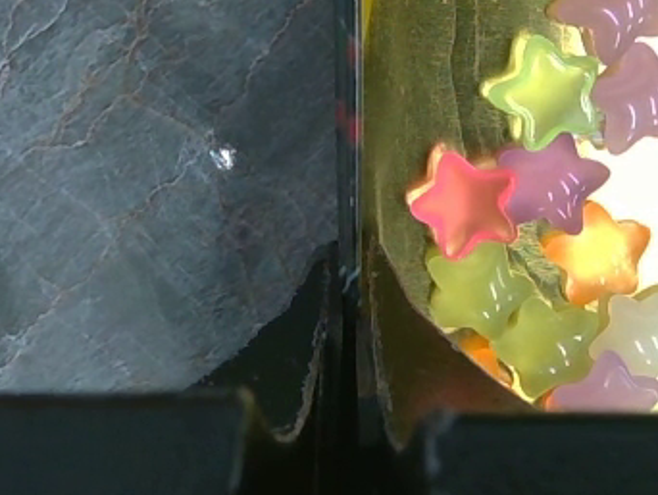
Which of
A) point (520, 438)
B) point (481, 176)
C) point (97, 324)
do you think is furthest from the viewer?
point (97, 324)

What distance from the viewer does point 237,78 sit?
0.149 metres

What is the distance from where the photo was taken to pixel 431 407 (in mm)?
76

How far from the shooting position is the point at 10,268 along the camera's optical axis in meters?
0.161

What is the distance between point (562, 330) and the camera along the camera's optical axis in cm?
15.1

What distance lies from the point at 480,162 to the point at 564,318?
36 mm

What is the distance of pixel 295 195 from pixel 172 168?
26mm

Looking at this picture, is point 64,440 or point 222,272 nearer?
point 64,440

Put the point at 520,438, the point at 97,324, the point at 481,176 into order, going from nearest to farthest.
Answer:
the point at 520,438
the point at 481,176
the point at 97,324

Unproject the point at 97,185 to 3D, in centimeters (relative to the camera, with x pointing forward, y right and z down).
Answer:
(15.6, -4.7, -1.3)

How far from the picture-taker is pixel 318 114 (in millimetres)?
151

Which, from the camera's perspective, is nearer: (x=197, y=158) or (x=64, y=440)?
(x=64, y=440)

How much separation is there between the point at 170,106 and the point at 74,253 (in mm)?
37

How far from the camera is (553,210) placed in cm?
14.6

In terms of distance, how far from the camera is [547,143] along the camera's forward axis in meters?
0.143

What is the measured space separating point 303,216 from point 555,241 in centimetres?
5.1

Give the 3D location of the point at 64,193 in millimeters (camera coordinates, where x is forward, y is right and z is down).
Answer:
(156, -54, -11)

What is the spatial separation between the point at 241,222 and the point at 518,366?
0.063m

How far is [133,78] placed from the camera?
0.490 ft

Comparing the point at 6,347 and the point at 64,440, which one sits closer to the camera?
the point at 64,440

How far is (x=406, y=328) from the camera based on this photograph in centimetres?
10.1

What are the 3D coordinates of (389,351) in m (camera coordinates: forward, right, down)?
(0.093, 0.007, 0.012)
